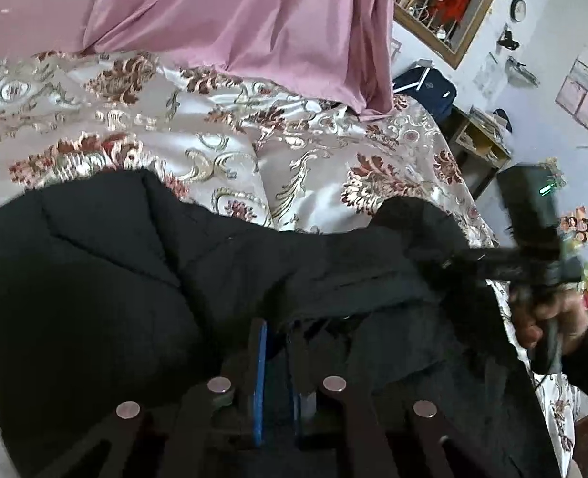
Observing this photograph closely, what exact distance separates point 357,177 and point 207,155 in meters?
0.227

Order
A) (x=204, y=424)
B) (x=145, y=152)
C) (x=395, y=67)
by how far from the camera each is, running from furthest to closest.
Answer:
1. (x=395, y=67)
2. (x=145, y=152)
3. (x=204, y=424)

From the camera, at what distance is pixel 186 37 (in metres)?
0.694

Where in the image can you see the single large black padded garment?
(98, 284)

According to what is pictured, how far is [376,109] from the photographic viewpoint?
1.046 meters

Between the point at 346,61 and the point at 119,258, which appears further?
the point at 346,61

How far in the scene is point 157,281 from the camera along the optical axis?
0.491 feet

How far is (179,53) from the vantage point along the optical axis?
713 millimetres

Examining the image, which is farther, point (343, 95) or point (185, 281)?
point (343, 95)

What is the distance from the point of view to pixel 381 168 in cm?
46.8

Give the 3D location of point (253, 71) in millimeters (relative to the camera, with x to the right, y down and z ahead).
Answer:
(-122, -547, 843)

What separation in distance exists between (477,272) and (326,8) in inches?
39.57

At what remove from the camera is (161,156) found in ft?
0.974

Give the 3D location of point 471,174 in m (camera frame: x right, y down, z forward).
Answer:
(1.500, -0.553, 2.108)

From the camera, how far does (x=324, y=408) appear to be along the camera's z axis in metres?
0.071

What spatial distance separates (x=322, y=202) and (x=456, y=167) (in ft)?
2.622

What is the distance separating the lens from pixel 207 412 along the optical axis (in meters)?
0.061

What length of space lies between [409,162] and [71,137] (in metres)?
0.952
